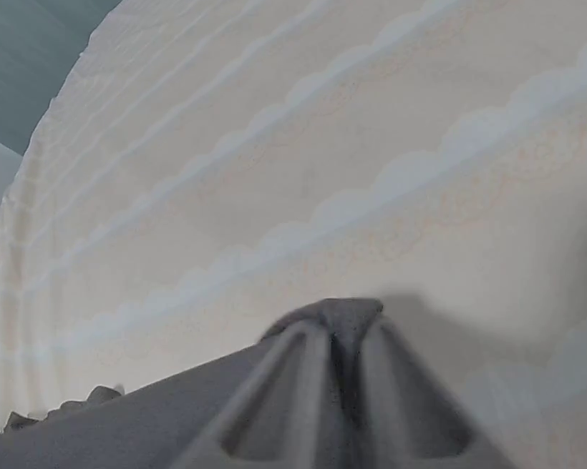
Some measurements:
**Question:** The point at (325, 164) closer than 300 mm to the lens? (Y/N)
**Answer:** Y.

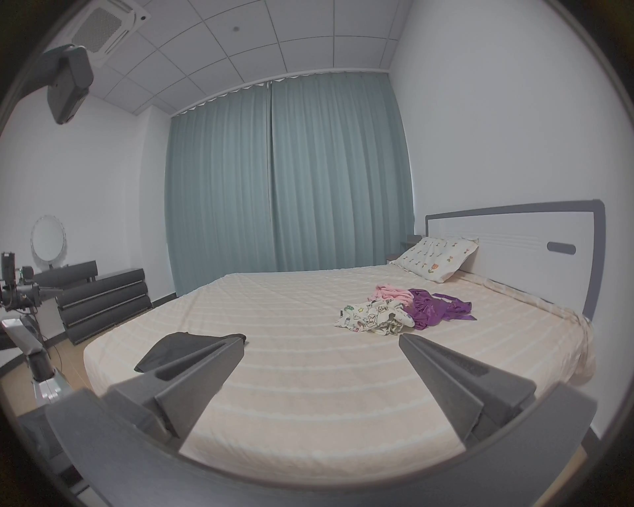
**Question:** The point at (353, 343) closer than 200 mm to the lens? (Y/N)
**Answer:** N.

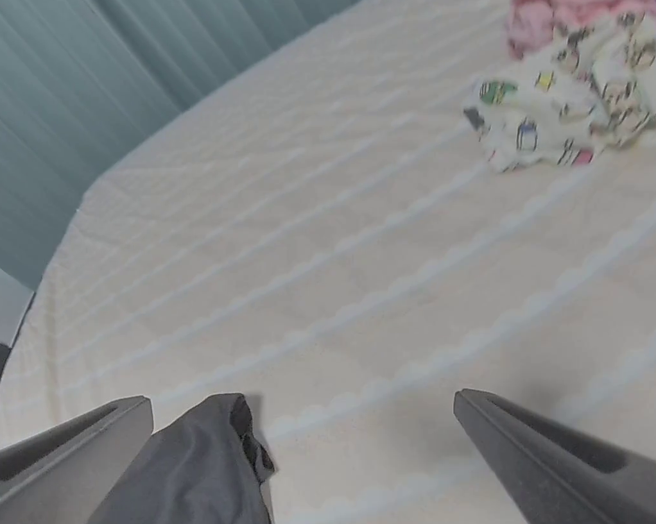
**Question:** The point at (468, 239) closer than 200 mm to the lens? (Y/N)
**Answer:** N.

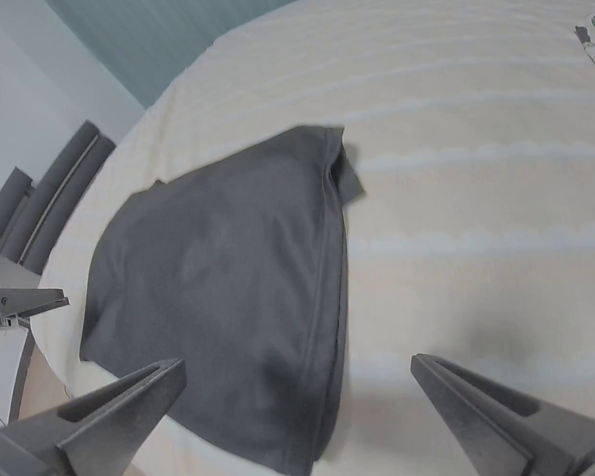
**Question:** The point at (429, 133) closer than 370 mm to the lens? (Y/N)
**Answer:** Y.

